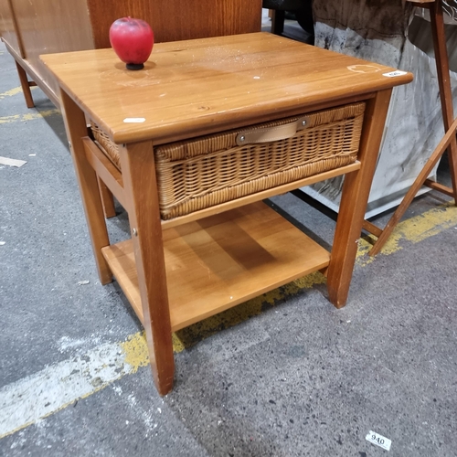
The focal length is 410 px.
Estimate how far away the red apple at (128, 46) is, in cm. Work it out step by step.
Opposite edges: (129, 17), (129, 69)
Real size ≈ 9.8 cm
Size in pixels = 69 - 17 = 52 px
Distance = focal length · real size / size in pixels = 410 · 9.8 / 52 = 77.3 cm
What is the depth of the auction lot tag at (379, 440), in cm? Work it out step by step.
Opposite edges: (366, 434), (391, 446)
Real size ≈ 5.4 cm
Size in pixels = √((391 - 366)² + (446 - 434)²) = 28 px
Distance = focal length · real size / size in pixels = 410 · 5.4 / 28 = 79.1 cm
